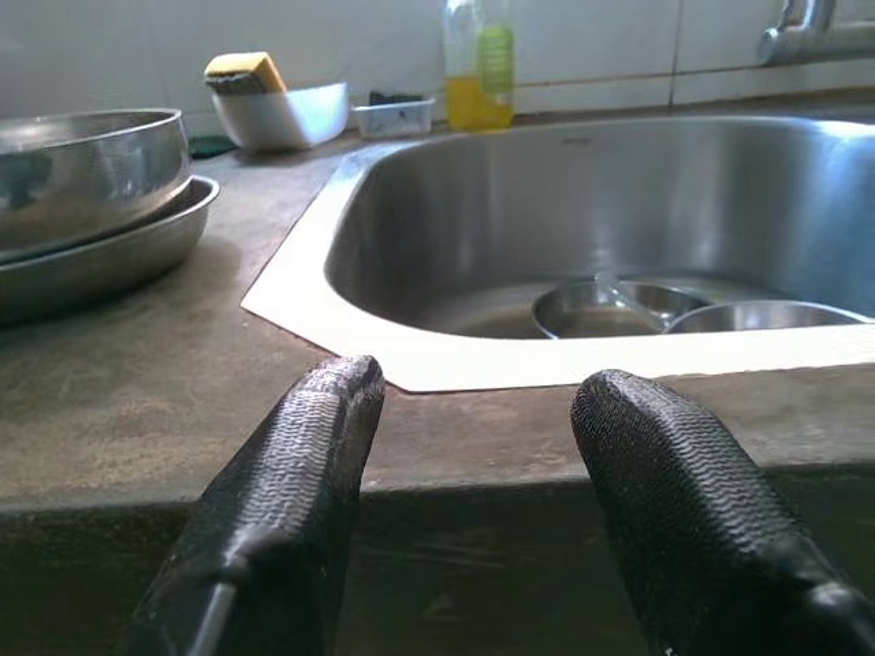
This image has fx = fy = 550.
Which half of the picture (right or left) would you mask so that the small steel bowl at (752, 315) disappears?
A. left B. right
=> B.
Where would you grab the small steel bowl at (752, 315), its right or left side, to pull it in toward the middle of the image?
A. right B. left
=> B.
